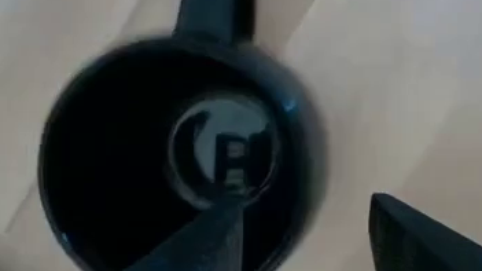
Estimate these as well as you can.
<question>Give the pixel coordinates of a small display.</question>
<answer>small display not visible</answer>
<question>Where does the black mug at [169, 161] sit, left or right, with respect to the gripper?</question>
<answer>left</answer>
